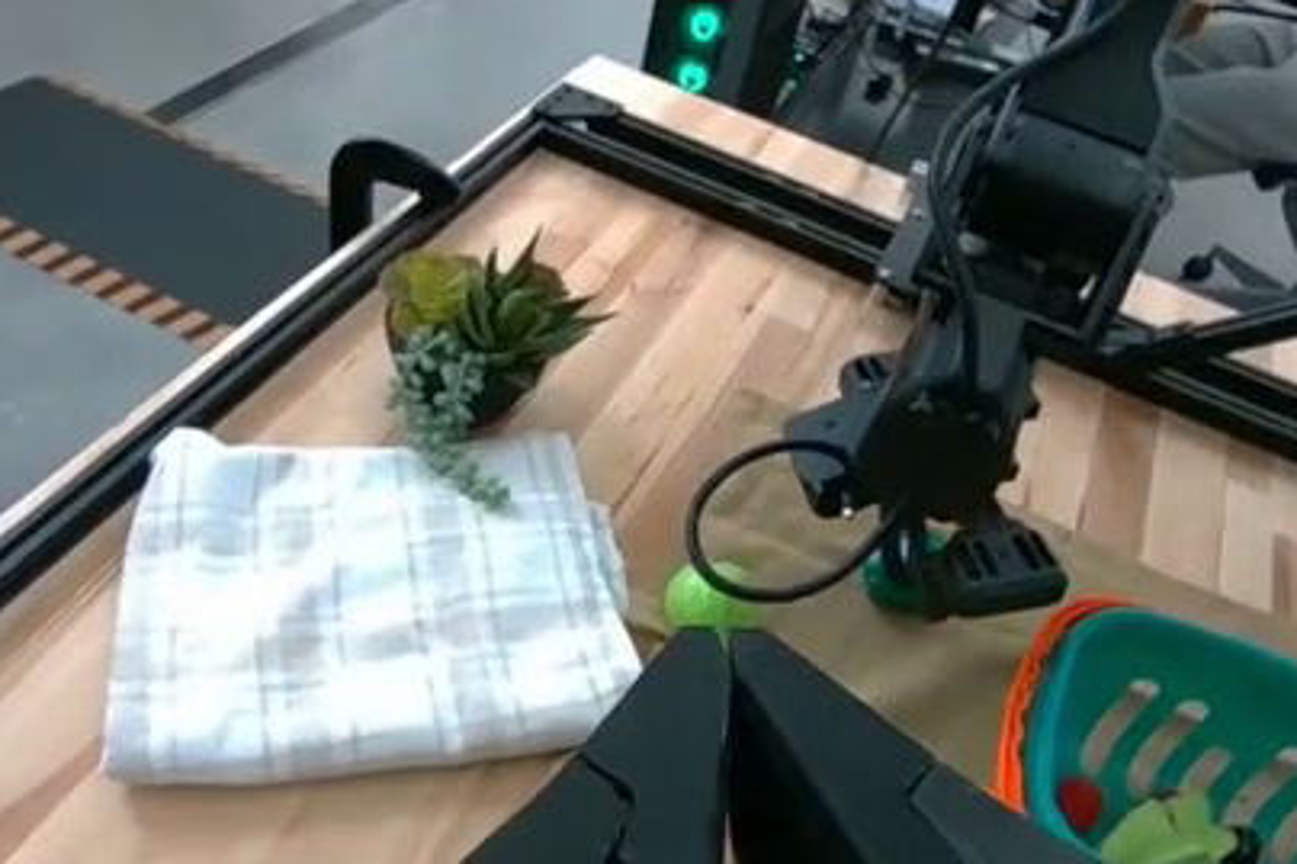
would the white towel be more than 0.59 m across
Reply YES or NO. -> NO
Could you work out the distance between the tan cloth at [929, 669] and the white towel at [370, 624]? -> Between the tan cloth at [929, 669] and the white towel at [370, 624], the distance is 0.305 m.
